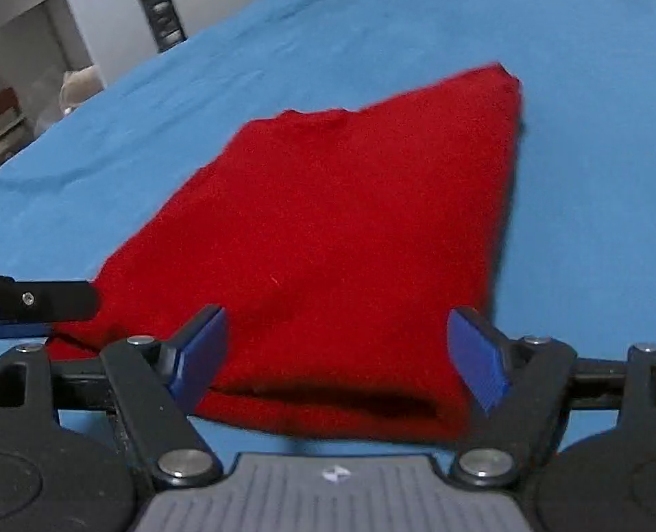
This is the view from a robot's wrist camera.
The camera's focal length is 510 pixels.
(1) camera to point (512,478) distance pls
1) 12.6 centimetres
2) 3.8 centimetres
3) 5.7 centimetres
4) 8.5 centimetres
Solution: 3
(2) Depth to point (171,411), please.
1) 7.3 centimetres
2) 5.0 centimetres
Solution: 1
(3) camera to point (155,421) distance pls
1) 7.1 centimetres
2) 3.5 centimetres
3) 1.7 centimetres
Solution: 1
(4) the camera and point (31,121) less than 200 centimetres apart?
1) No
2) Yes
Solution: 2
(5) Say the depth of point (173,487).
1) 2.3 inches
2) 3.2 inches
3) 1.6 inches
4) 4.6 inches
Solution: 1
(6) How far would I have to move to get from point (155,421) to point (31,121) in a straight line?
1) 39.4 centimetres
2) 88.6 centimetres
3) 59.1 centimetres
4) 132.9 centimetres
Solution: 4
